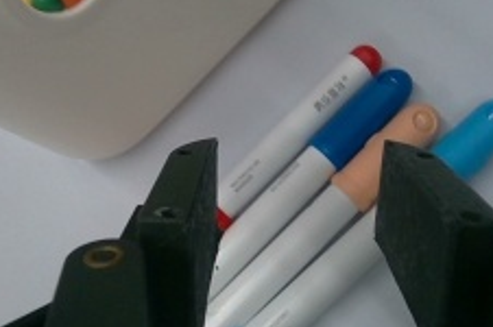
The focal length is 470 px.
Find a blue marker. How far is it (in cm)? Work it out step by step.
Location: (380, 99)
Edge pixels: (287, 165), (315, 193)
Apparent size = sqrt((315 - 287)**2 + (193 - 165)**2) = 40 px
Physical size ~ 1.5 cm
Depth = focal length * physical size / apparent size = 470 * 1.5 / 40 = 17.6 cm
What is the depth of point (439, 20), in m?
0.20
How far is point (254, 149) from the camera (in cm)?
18.7
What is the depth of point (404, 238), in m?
0.09
